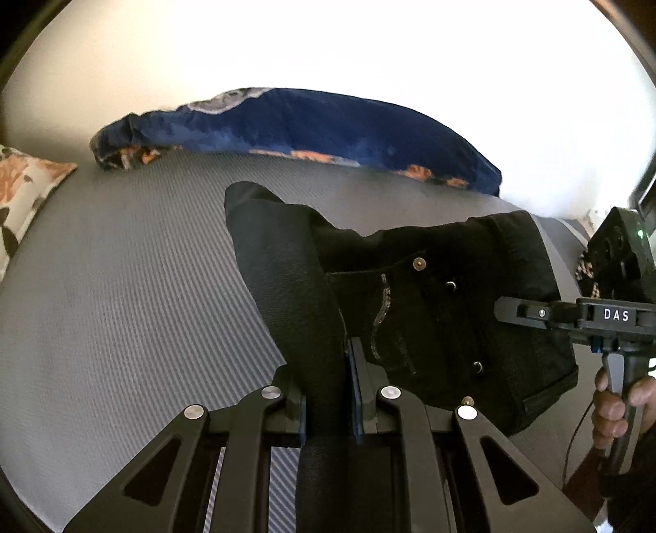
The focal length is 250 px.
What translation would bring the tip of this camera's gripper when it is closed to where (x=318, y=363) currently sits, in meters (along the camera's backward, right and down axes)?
(0.038, -0.003, -0.001)

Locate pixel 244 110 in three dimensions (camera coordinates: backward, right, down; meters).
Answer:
(-0.273, -0.111, -0.224)

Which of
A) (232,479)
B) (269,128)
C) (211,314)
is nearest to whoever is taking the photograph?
(232,479)

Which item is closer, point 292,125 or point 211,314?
point 211,314

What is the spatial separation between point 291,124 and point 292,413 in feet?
1.112

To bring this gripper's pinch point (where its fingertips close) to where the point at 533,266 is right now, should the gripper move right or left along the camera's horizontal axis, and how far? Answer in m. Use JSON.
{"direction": "right", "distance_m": 0.140}

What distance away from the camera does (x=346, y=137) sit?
0.321m

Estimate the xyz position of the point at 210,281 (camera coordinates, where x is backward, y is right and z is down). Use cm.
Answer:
(-21.3, -10.6, 0.5)

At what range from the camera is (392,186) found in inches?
14.26

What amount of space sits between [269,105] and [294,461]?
0.391 m

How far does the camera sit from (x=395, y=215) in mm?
319

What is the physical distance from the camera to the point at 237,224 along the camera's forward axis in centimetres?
13.1

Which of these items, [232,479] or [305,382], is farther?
[305,382]

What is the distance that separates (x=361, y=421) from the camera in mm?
68

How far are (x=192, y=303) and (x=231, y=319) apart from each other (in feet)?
0.128

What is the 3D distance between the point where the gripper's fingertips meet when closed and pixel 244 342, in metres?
0.090

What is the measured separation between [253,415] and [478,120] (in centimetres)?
58.3

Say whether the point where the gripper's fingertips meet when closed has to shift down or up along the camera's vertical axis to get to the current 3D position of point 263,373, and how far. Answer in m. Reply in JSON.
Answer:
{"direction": "down", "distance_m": 0.039}

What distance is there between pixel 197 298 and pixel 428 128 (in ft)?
1.335

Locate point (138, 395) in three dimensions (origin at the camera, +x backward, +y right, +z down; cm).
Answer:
(-14.0, -14.7, 9.3)

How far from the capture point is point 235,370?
0.175m

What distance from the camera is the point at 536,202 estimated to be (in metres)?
0.544

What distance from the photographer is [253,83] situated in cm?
31.1

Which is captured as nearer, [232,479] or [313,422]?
[232,479]

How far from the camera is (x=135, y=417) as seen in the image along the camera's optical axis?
0.422 ft

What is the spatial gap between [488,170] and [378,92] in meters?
0.271

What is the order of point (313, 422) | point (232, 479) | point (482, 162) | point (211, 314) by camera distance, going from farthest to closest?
point (482, 162)
point (211, 314)
point (313, 422)
point (232, 479)
